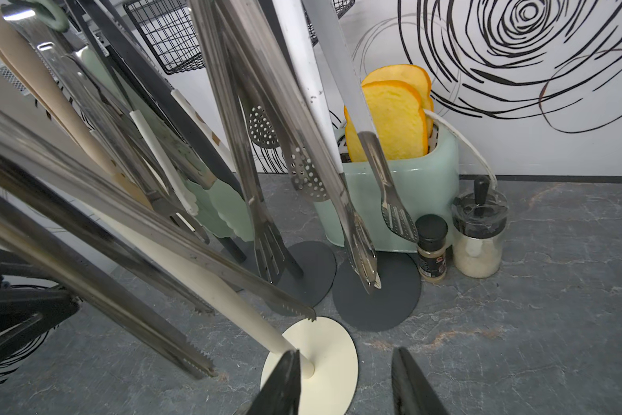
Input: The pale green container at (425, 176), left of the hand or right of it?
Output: Right, that's it.
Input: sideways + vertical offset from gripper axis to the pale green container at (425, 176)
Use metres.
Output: It's 0.096 m to the right and 0.023 m down.
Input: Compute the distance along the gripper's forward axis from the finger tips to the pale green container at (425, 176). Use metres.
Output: Something like 0.248 m.
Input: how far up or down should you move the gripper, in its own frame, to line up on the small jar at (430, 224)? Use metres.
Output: For the arm to point straight at the small jar at (430, 224), its up/down shift in the gripper frame is 0.075 m down.
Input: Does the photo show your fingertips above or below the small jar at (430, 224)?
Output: In the photo, the fingertips are below the small jar at (430, 224).
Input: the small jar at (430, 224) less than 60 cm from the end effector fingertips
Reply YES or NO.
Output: YES
